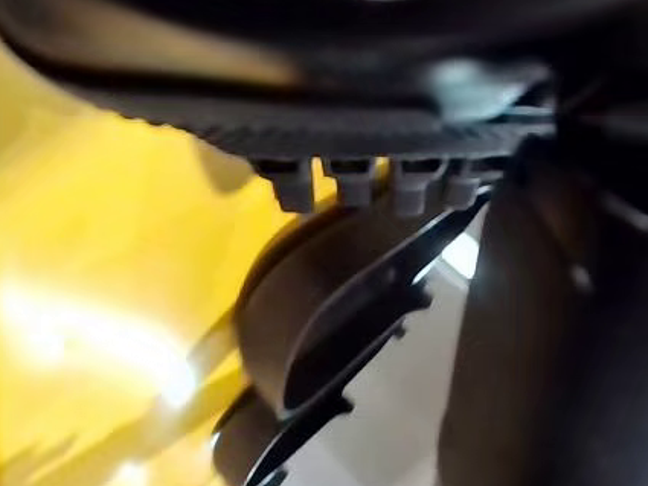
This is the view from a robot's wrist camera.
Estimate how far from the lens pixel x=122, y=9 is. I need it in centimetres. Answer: Estimated at 5.2 centimetres.
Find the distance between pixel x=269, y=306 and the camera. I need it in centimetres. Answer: Depth: 23.6 centimetres.
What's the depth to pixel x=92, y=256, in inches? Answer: About 5.5 inches.
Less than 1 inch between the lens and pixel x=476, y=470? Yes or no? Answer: no
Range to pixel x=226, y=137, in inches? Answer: The camera is 3.2 inches from pixel x=226, y=137.
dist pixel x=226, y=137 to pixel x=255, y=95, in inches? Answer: Around 0.8 inches, point to point.
